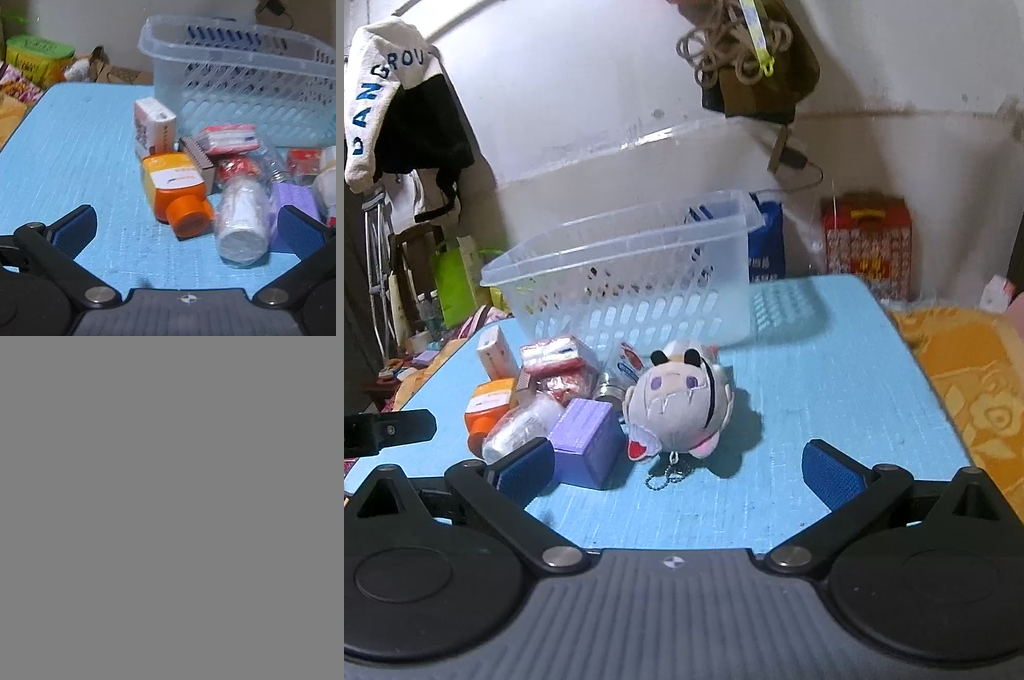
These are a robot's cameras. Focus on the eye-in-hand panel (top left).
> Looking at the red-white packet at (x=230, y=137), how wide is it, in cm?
The width of the red-white packet at (x=230, y=137) is 3.0 cm.
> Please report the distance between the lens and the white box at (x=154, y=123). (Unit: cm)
The distance from the camera to the white box at (x=154, y=123) is 27.8 cm.
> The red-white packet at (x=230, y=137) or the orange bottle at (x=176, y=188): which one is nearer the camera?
The red-white packet at (x=230, y=137) and the orange bottle at (x=176, y=188) differ in depth, and the closer of them is the orange bottle.
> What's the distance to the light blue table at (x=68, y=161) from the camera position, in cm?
The z-distance from the camera to the light blue table at (x=68, y=161) is 32.1 cm.
